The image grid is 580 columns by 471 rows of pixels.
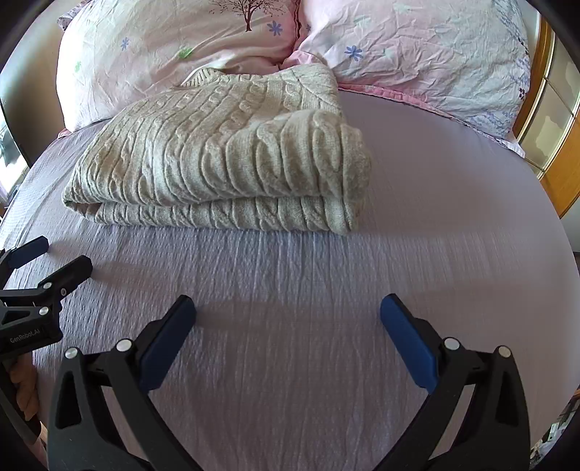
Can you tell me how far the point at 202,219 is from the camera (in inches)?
4.72

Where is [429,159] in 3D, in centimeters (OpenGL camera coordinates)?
(13.7, 7.6, -17.7)

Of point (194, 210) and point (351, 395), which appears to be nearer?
point (351, 395)

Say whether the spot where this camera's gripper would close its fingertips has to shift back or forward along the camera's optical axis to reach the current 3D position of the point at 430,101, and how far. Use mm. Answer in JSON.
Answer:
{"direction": "forward", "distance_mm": 106}

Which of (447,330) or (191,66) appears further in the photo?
(191,66)

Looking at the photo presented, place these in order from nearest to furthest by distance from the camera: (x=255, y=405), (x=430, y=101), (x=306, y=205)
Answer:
(x=255, y=405)
(x=306, y=205)
(x=430, y=101)

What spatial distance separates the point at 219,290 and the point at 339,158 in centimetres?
8.5

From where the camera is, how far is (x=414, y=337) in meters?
0.071

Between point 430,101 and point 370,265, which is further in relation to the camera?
point 430,101

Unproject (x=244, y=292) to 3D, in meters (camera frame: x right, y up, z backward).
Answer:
(-0.022, -0.028, -0.109)

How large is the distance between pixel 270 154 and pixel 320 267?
0.206 ft

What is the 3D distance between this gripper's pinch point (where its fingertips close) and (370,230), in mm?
63

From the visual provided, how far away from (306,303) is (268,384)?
4.4 centimetres

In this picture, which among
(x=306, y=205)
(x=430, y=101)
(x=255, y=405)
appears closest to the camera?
(x=255, y=405)

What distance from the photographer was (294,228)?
12.1 cm

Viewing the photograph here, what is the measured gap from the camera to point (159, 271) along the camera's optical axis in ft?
0.371

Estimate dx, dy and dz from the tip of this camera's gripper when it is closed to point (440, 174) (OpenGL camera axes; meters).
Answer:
(0.137, 0.094, -0.036)

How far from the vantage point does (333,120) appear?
8.8 cm

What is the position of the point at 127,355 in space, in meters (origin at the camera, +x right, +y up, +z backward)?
(-0.056, -0.041, -0.055)

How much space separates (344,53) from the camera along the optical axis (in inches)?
8.61

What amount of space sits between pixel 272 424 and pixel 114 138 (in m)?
0.192

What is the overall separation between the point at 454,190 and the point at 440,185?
0.015m

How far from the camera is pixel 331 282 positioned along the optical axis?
112 millimetres

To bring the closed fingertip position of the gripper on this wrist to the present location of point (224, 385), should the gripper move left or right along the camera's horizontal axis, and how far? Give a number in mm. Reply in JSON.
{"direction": "left", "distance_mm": 30}

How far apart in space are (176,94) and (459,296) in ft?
0.826

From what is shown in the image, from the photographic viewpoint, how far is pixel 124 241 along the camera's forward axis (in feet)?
0.402

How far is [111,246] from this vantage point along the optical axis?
120 mm
